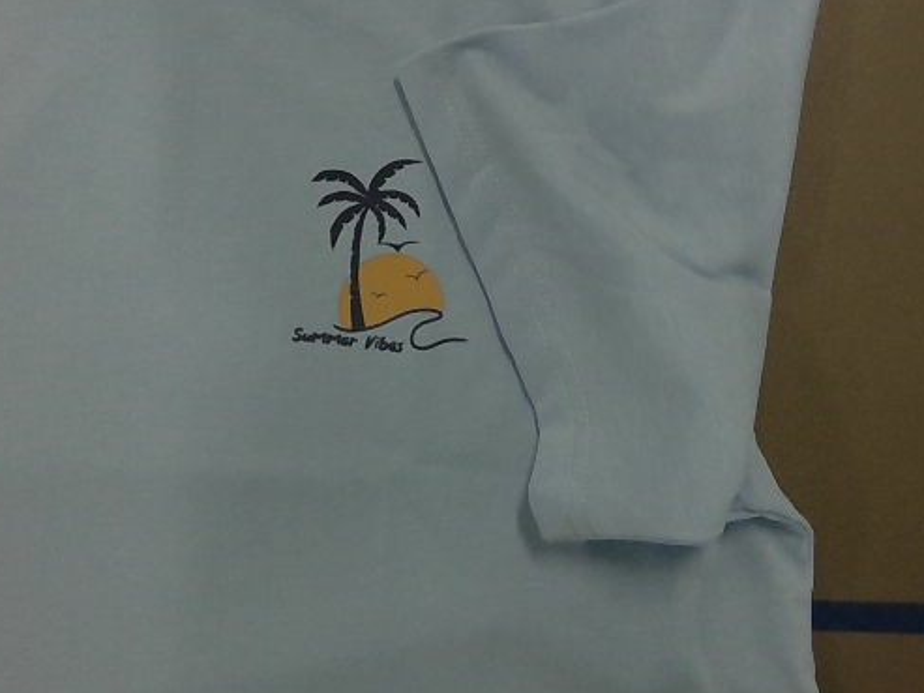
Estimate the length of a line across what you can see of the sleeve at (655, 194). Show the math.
True span: about 12.5 cm
Opposite edges: (427, 160), (781, 213)
Span in the image = sqrt((781 - 427)^2 + (213 - 160)^2) = 358 px
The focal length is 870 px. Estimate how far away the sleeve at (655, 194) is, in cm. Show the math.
Depth = focal length * true span / span in the image = 870 * 12.5 / 358 = 30.4 cm
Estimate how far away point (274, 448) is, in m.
0.300
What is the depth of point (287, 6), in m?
0.323
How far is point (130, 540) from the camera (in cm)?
30.1
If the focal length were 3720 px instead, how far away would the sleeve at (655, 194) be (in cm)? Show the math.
Depth = focal length * true span / span in the image = 3720 * 12.5 / 358 = 129.9 cm
